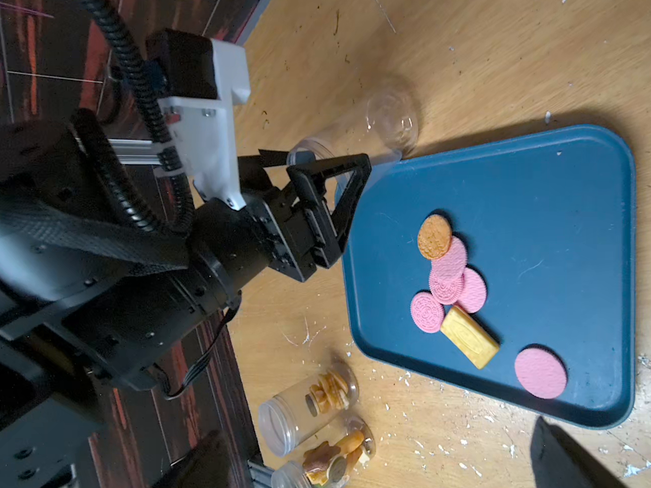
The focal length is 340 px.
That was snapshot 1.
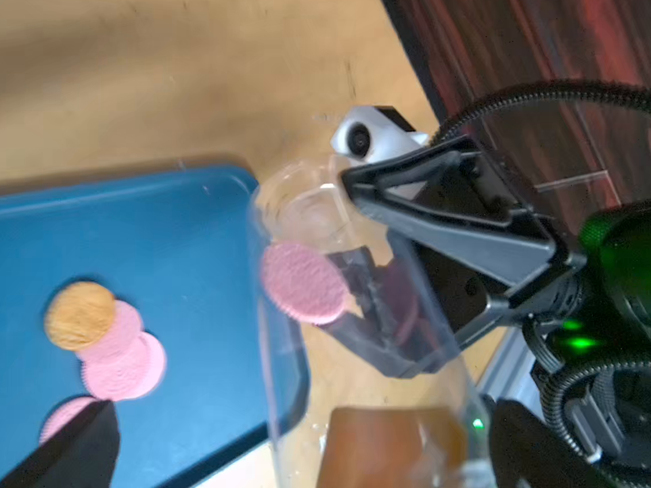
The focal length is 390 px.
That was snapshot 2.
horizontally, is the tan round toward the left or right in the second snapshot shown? left
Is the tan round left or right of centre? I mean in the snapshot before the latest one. right
